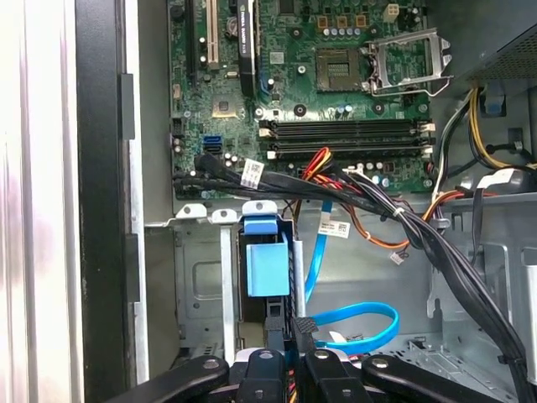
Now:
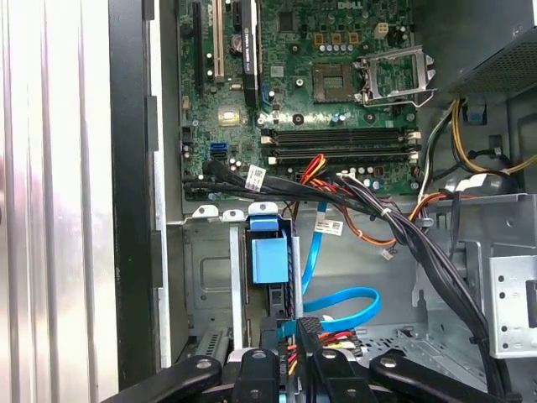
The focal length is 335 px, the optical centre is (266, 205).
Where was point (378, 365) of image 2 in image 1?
on the gripper
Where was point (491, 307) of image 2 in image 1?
[528, 323]
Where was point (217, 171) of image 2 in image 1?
[210, 167]
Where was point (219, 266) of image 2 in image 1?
[213, 271]
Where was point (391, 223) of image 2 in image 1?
[405, 224]
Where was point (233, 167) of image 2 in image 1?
[229, 162]
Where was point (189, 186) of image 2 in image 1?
[179, 183]
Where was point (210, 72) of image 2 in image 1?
[203, 58]
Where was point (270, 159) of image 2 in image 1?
[269, 153]
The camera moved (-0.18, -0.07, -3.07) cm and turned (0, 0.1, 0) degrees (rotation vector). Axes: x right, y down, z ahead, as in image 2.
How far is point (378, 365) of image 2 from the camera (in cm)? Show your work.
In image 1: it moves with the camera, so can't triangulate
Depth by eye ≈ 10.7 cm
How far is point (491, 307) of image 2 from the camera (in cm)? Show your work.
In image 1: (528, 323)
Lens distortion: small
Corrected for the turn = (528, 323) rotated by (0, -0.1, 0) degrees = (527, 323)
Disparity in x = 527 − 491 = 36 px
Pixels from centre = 527 − 266 = 261 px
Depth = (focal length × move right − pixels from centre × move ahead) ÷ disparity = (335 × (-0.18) − 261 × (-3.07)) ÷ 36 = (-60.3 − (-801.27)) ÷ 36 = 740.97 ÷ 36 = 20.6 cm
